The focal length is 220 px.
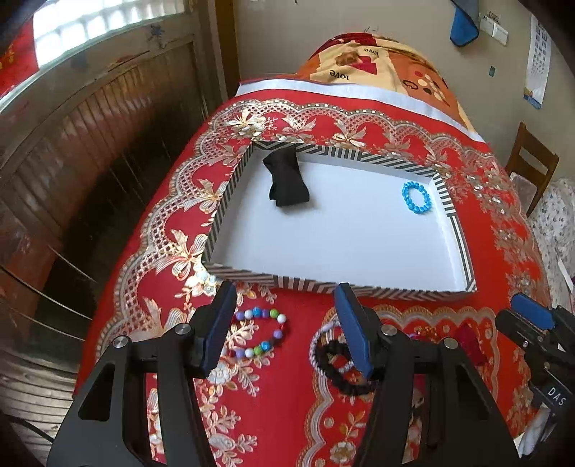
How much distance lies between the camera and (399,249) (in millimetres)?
266

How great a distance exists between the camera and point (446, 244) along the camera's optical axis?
270 millimetres

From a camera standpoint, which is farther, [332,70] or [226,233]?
[332,70]

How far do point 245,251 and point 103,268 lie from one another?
0.327 meters

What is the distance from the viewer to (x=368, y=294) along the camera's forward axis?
215 mm

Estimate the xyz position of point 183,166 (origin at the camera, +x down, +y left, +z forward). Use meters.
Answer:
(-0.127, 0.185, 0.363)

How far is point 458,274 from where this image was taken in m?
0.234

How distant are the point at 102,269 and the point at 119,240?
0.078 meters

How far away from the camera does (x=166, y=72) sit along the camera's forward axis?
38.8 centimetres

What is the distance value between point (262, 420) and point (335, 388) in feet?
0.266

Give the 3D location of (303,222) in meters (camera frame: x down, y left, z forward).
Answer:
(-0.017, -0.024, 0.289)

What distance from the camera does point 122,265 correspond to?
25.4 centimetres

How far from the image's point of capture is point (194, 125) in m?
0.602

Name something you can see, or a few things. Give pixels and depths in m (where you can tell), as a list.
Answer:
- white tray (341,236): 0.277 m
- multicolour bead bracelet (259,334)
- blue bead bracelet (415,198)
- patterned blanket (377,68): 0.446 m
- wooden chair (531,161)

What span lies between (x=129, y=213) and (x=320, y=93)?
514mm

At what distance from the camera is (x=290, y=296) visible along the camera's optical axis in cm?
23.7

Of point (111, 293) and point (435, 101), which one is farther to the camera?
point (435, 101)

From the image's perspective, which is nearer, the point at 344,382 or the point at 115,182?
the point at 344,382
